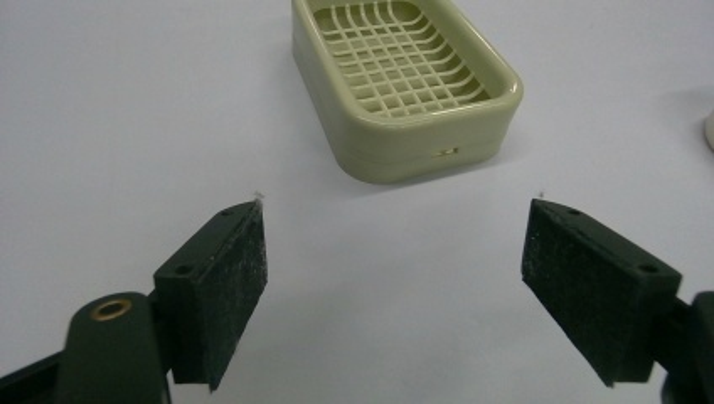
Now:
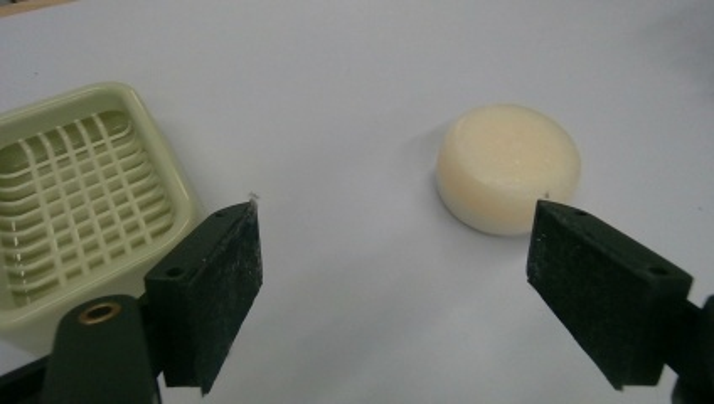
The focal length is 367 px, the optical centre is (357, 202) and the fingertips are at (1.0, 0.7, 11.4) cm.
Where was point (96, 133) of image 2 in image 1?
[387, 17]
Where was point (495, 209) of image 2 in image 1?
out of view
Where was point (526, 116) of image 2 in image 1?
out of view
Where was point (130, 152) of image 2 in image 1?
[419, 38]
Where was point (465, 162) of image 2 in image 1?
out of view
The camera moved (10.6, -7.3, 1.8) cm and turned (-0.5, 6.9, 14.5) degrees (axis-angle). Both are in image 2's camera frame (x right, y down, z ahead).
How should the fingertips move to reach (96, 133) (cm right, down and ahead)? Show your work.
Same point in image 1: (387, 17)
Lens distortion: small
Without the rotation = (387, 17) rotated by (0.5, -6.9, -14.5) degrees = (295, 16)
Parallax in x = 295 − 96 = 199 px
Pixels from centre = 295 − 357 = -62 px
Depth = (focal length × move right − pixels from centre × move ahead) ÷ parallax = (367 × 10.6 − (-62) × 1.8) ÷ 199 = (3890.2 − (-111.6)) ÷ 199 = 4001.8 ÷ 199 = 20.1 cm
Right of the camera = (x − centre x) × depth ÷ focal length = (96 − 357) × 20.1 ÷ 367 = -14.3 cm
Down from the camera = (y − centre y) × depth ÷ focal length = (133 − 202) × 20.1 ÷ 367 = -3.8 cm
Offset = (right, down, depth) − fingertips = (-14.3, -3.8, 20.1) − (1.0, 0.7, 11.4) = (-15.3, -4.5, 8.7) cm
Would closing now pinch that exact spot? no
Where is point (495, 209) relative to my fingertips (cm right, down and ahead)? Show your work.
Same point in image 1: out of view, so can't triangulate
Depth by eye ≈ 16.5 cm
Right of the camera = (x − centre x) × depth ÷ focal length = (495 − 357) × 16.5 ÷ 367 = 6.2 cm
Down from the camera = (y − centre y) × depth ÷ focal length = (209 − 202) × 16.5 ÷ 367 = 0.3 cm
Offset = (right, down, depth) − fingertips = (6.2, 0.3, 16.5) − (1.0, 0.7, 11.4) = (5.2, -0.4, 5.1) cm
Would closing now pinch that exact spot? no
